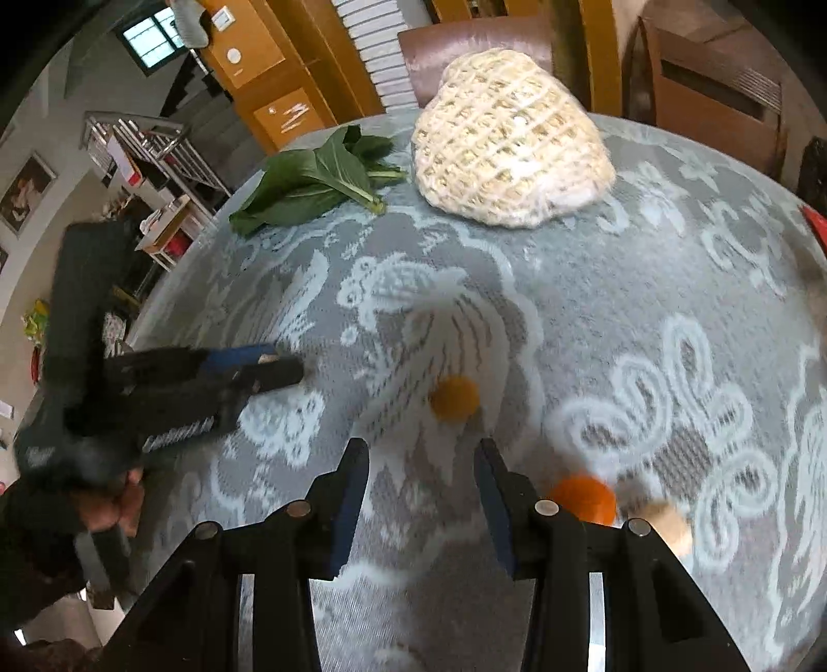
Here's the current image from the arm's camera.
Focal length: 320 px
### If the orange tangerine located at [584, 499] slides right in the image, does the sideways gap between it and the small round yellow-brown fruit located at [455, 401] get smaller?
no

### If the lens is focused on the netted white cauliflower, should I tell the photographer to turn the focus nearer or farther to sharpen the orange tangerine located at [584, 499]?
nearer

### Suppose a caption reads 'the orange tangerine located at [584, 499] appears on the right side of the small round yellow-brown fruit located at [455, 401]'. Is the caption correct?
yes

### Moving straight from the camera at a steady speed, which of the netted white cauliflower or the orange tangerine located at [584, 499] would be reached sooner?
the orange tangerine

